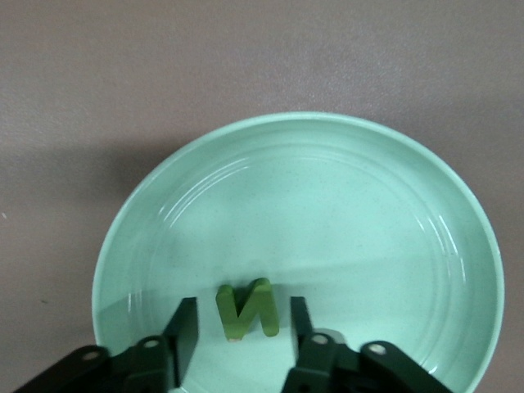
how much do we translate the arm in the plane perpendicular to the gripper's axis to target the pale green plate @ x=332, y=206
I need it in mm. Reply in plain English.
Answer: The end effector points straight at the pale green plate after shifting 46 mm right and 55 mm up.
